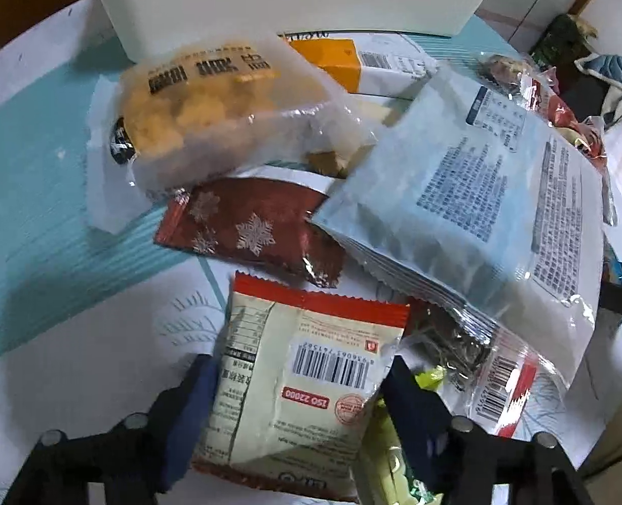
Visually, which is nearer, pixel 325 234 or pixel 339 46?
pixel 325 234

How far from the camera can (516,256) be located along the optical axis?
9.3cm

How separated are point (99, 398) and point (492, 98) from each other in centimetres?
24.7

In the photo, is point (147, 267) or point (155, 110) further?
point (147, 267)

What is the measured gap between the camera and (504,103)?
0.135m

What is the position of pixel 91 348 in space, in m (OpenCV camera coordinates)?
(-0.097, 0.041, 0.108)

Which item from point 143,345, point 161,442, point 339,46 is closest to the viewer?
point 161,442

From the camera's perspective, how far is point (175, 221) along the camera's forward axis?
127 millimetres

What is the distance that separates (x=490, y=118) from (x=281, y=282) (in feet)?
0.435

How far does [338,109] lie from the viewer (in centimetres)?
11.8

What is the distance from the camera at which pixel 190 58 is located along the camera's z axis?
4.50 inches

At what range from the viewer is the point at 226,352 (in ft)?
0.344

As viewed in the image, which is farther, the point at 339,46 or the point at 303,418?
the point at 339,46

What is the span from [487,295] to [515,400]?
0.234ft

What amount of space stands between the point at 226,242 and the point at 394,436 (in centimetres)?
10.1

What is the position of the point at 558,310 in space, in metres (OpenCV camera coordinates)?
(0.089, 0.018, 0.084)

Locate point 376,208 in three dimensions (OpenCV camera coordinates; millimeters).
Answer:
(23, -16, 108)

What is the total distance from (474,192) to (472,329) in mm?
51

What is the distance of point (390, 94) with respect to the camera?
17.4cm

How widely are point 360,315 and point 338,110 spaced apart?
3.19 inches

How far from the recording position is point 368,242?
0.359ft

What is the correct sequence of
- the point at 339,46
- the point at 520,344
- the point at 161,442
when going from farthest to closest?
the point at 339,46, the point at 520,344, the point at 161,442

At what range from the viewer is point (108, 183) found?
9.3 cm
